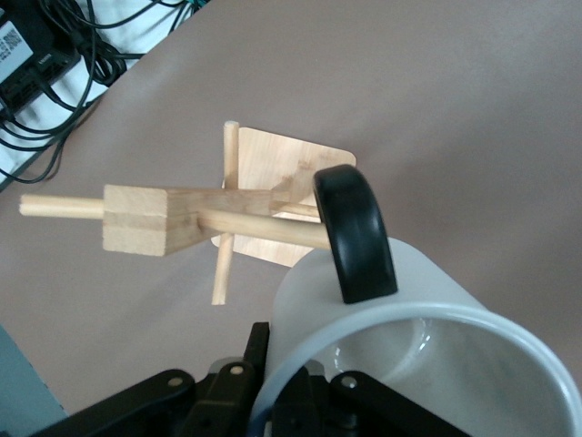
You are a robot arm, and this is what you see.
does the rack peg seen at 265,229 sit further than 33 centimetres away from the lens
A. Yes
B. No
B. No
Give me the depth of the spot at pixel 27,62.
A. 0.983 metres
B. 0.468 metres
B. 0.468 metres
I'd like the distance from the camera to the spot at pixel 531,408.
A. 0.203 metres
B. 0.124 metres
B. 0.124 metres
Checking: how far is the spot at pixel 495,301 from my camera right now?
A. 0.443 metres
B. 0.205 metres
A. 0.443 metres
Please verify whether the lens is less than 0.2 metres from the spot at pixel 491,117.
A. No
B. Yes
A. No
